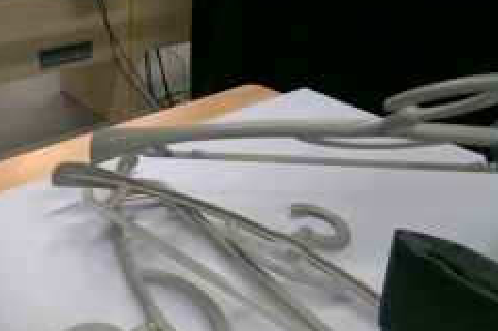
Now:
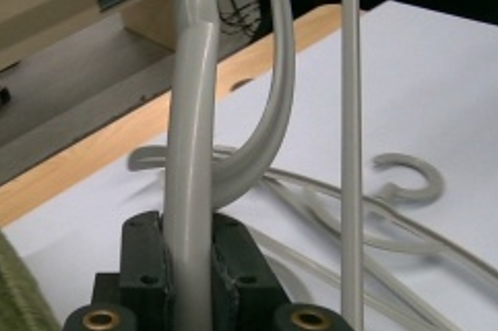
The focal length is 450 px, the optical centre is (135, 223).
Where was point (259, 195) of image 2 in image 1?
[183, 226]
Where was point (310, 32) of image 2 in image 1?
[237, 102]
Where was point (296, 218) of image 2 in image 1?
[217, 249]
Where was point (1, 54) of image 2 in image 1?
out of view
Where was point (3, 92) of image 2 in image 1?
out of view
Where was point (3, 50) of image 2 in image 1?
out of view
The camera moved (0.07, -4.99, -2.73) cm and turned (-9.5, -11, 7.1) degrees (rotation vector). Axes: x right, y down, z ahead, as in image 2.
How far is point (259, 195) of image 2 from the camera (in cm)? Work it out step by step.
Match in image 1: (183, 226)
Lens distortion: small
Corrected for the turn = (183, 226) rotated by (9.5, 11, -7.1) degrees = (270, 137)
Shift in y = 137 - 195 = -58 px
Pixels from centre = 137 - 223 = -86 px
Depth = (focal length * move down - pixels from centre * move ahead) / shift = (450 * (-4.99) - (-86) * (-2.73)) / (-58) = (-2245.5 - 234.78) / (-58) = -2480.28 / (-58) = 42.8 cm
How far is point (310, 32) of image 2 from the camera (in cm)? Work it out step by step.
Match in image 1: (237, 102)
Lens distortion: small
Corrected for the turn = (237, 102) rotated by (9.5, 11, -7.1) degrees = (320, -13)
Shift in y = -13 - 32 = -45 px
Pixels from centre = -13 - 223 = -236 px
Depth = (focal length * move down - pixels from centre * move ahead) / shift = (450 * (-4.99) - (-236) * (-2.73)) / (-45) = (-2245.5 - 644.28) / (-45) = -2889.78 / (-45) = 64.2 cm
